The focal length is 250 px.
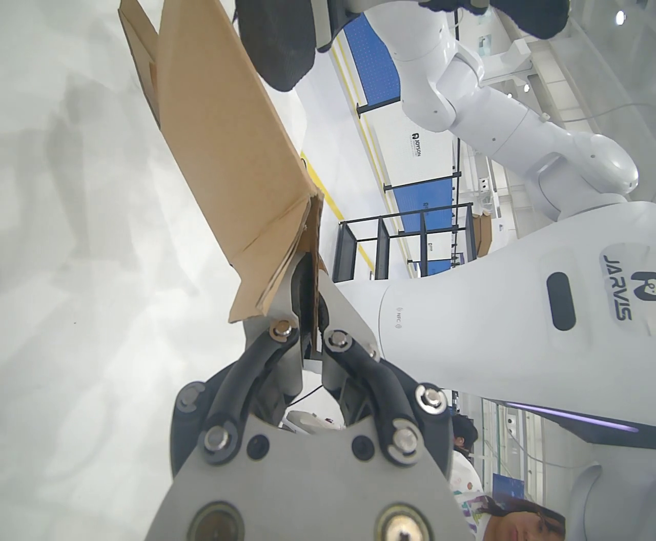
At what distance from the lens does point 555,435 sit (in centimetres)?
342.7

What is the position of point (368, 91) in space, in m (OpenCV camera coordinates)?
(0.648, -2.143, 2.799)

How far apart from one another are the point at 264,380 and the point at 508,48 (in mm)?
6482

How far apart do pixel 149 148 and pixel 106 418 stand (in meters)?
0.264

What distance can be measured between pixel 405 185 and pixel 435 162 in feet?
1.616

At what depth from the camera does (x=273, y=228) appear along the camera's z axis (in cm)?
11.6

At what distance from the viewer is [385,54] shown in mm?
2431

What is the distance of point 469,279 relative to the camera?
0.382 metres

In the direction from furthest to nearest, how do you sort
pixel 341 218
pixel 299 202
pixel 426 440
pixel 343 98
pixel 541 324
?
pixel 343 98 → pixel 341 218 → pixel 541 324 → pixel 299 202 → pixel 426 440

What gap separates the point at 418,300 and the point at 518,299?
0.486 feet

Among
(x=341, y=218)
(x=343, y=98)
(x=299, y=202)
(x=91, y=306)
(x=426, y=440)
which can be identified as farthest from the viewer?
(x=343, y=98)

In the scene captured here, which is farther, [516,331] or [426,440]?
[516,331]

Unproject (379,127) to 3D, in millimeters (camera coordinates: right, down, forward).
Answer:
(871, -1945, 3183)

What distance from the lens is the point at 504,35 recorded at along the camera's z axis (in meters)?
3.756

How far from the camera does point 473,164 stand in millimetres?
3894

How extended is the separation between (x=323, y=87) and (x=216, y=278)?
101.39 inches

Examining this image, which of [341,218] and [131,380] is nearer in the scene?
[131,380]

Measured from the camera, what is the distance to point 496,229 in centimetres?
174.8

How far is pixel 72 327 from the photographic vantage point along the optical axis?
0.186m

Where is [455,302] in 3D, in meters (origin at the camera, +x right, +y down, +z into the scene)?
(0.223, 0.043, 0.382)

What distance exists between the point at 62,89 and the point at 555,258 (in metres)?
0.533

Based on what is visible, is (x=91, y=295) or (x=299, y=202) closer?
(x=299, y=202)

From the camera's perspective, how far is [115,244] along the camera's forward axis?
220 millimetres
